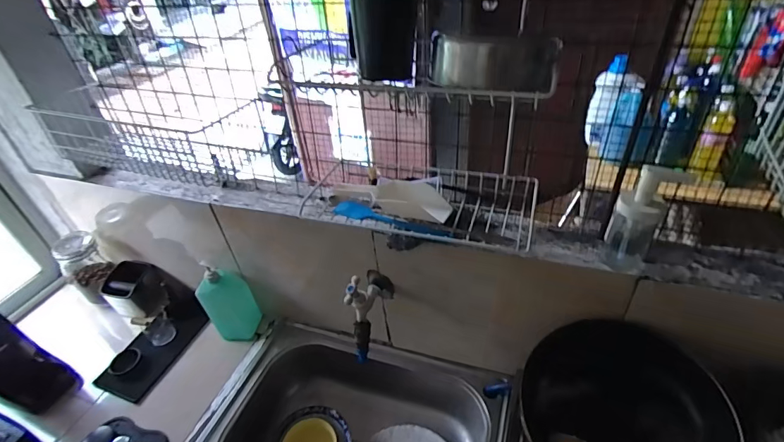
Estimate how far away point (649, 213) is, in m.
0.577
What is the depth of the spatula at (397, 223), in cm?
67.3
